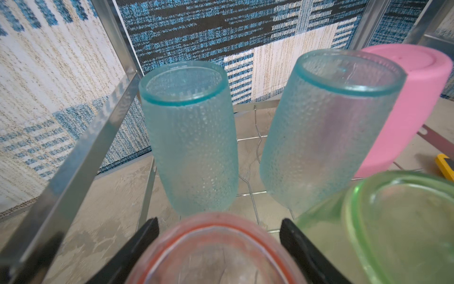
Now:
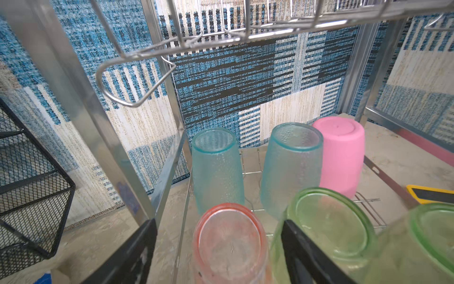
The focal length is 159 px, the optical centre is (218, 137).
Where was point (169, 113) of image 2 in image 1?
[113, 53]
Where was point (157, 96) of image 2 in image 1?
[84, 18]
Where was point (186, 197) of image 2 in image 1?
[149, 176]
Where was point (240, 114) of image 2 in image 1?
[226, 61]
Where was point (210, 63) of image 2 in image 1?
out of view
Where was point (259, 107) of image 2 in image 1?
[252, 52]
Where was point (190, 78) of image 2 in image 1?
out of view
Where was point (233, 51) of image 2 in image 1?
out of view
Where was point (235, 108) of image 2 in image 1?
[220, 51]
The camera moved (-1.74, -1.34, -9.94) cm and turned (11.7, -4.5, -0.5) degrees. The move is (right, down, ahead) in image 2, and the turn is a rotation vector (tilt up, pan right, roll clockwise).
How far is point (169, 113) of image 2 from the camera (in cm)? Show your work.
In image 1: (113, 53)
Lens distortion: small, but non-square pixels can throw off triangulation
Depth by eye ≈ 33.7 cm
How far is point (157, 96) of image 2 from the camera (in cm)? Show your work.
In image 1: (84, 18)
Lens distortion: small, but non-square pixels can throw off triangulation
Depth by eye ≈ 31.4 cm
